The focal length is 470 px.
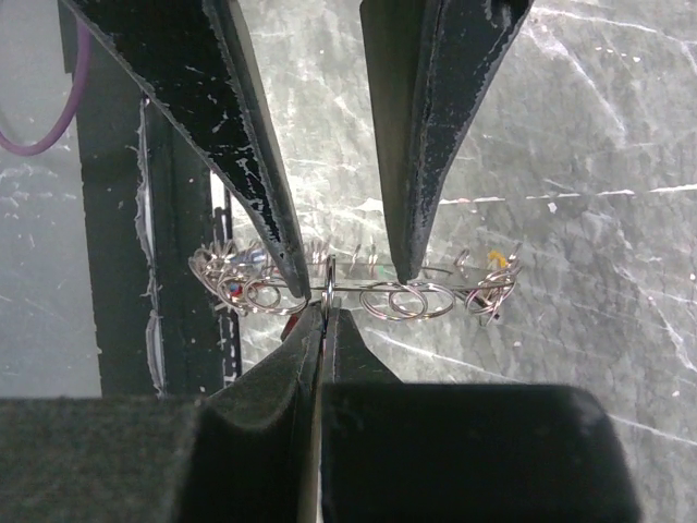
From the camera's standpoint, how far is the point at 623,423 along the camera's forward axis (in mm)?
376

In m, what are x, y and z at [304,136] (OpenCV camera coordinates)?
(-0.035, -0.099, 0.375)

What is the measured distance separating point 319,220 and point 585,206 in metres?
0.208

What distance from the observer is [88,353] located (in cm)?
39.4

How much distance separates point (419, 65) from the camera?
0.081m

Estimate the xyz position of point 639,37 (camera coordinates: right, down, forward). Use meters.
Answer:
(0.222, -0.171, 0.356)

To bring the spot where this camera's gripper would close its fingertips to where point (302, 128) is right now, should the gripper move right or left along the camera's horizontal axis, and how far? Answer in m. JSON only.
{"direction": "left", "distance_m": 0.031}

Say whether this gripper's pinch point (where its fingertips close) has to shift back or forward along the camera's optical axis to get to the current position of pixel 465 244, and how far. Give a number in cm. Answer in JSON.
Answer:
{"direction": "forward", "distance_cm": 22.4}

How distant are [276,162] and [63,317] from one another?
0.377 meters

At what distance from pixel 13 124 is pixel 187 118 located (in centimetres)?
40.2

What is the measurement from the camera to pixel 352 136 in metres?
0.373

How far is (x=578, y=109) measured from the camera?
362 millimetres

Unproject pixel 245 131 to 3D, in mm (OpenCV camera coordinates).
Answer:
(-19, -23, 85)

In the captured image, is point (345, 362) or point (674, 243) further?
point (674, 243)

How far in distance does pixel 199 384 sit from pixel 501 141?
1.022 feet

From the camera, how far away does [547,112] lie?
1.193 feet

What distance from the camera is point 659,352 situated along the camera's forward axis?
1.217 feet

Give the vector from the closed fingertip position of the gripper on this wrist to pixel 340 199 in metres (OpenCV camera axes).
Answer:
(-0.001, -0.067, 0.228)

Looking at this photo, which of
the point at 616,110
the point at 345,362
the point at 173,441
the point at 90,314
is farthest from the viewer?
the point at 90,314

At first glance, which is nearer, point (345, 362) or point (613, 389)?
point (345, 362)

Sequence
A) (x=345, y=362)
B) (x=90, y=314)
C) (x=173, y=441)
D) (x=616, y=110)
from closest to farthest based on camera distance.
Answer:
(x=173, y=441)
(x=345, y=362)
(x=616, y=110)
(x=90, y=314)

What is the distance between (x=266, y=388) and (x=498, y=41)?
0.071m

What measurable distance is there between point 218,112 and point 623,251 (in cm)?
37.3

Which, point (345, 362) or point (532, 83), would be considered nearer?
point (345, 362)

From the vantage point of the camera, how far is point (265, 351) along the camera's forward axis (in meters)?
0.388

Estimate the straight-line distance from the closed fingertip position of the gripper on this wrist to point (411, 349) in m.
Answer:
0.244

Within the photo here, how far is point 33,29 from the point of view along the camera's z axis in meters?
0.377
